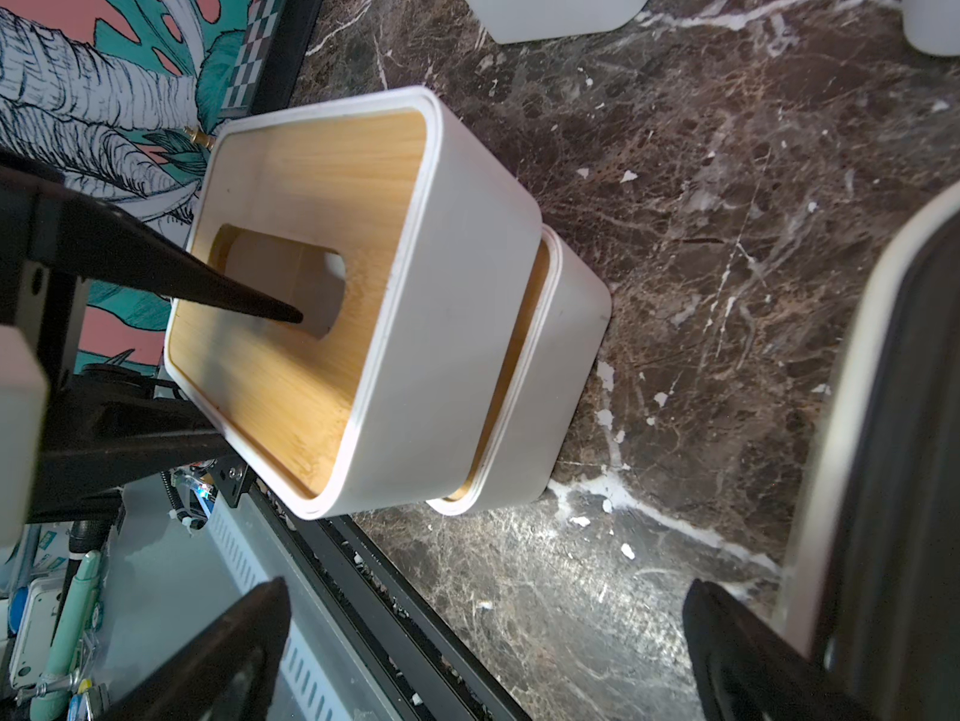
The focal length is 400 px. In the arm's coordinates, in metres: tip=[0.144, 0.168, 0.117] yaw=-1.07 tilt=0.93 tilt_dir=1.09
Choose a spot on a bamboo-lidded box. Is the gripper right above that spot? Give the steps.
Bamboo-lidded box: at (361, 213)
Spot straight below the gripper: (634, 548)
Error right in the image ~ -0.032 m
Error up in the image ~ 0.100 m
Image right, in the arm's axes = (cos(yaw), sin(yaw)) = (cos(-1.07), sin(-1.07)) = (0.480, -0.877)
Image up, in the arm's axes = (-sin(yaw), cos(yaw)) = (0.877, 0.480)
Move = error right * image right + error up * image up = -0.032 * (0.480, -0.877) + 0.100 * (0.877, 0.480) = (0.072, 0.076) m
Goal = tip + move = (0.144, 0.168) + (0.072, 0.076) = (0.216, 0.244) m
Distance to move = sqrt(0.072**2 + 0.076**2) = 0.105 m
Lined up (within 0.02 m)? 0.105 >= 0.02, so no
